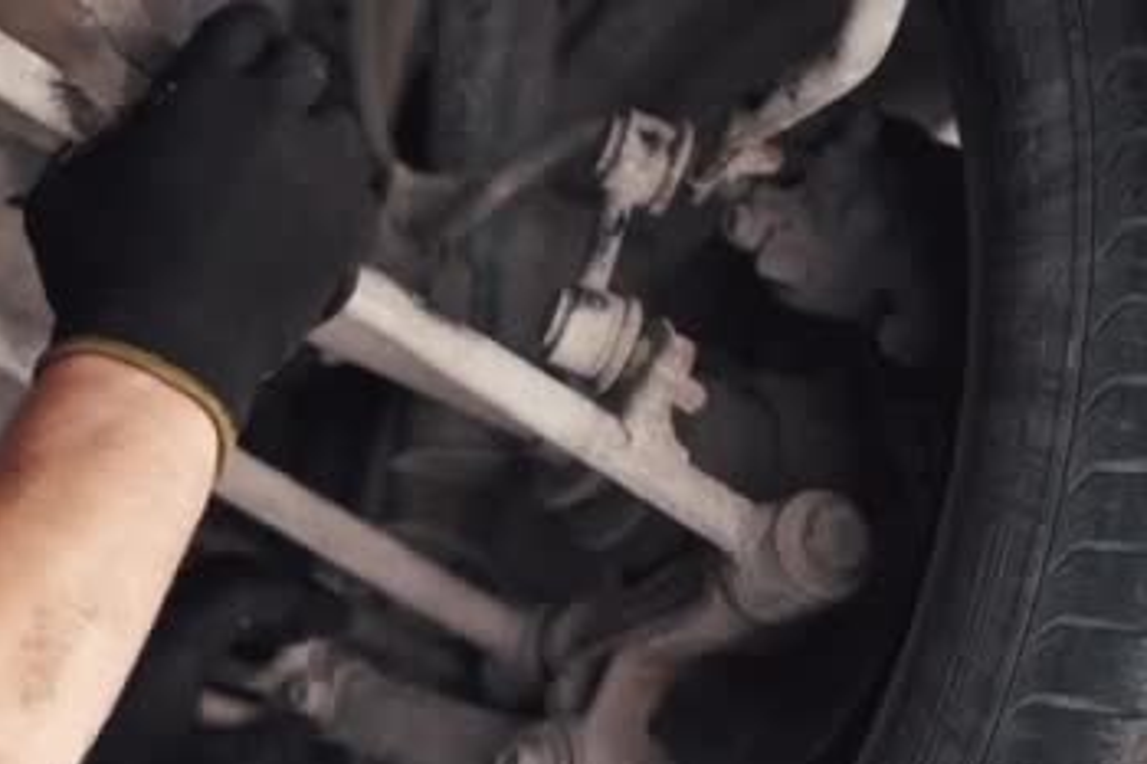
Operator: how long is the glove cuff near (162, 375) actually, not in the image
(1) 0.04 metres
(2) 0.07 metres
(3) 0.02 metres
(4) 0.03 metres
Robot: (2)
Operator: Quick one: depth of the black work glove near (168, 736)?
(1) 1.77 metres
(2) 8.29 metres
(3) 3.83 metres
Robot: (1)
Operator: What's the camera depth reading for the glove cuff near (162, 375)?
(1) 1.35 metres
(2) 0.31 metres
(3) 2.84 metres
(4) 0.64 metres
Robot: (1)
